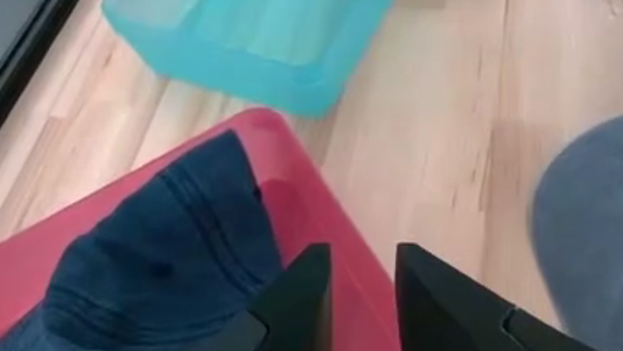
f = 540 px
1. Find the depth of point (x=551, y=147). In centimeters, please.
About 36 centimeters.
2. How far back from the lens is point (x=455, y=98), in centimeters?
About 39 centimeters.
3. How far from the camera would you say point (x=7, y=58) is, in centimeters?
About 45 centimeters.
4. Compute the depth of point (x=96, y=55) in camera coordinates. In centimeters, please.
About 46 centimeters.
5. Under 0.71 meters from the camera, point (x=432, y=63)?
Yes.
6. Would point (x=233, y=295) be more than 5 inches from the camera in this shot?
Yes.
